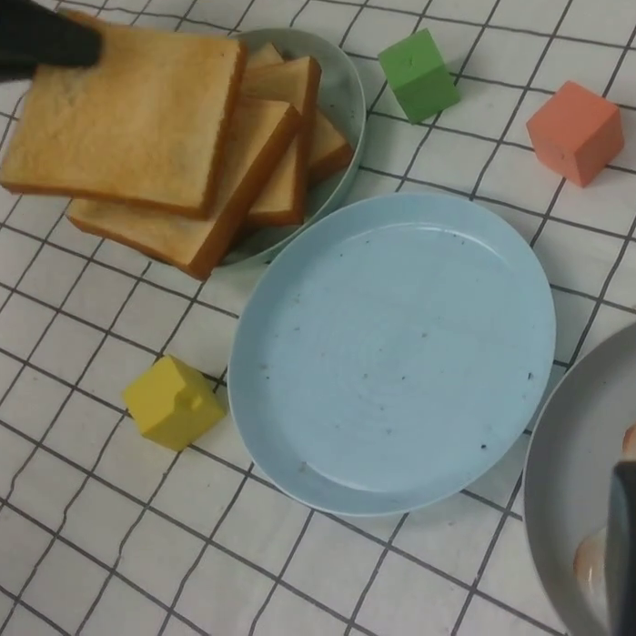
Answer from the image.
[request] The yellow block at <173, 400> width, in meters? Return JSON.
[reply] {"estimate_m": 0.051}
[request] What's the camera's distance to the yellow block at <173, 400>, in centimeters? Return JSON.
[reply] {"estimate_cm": 45.5}
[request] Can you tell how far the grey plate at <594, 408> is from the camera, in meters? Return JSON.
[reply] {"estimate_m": 0.407}
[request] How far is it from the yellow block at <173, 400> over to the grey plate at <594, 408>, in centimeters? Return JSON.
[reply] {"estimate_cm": 22.7}
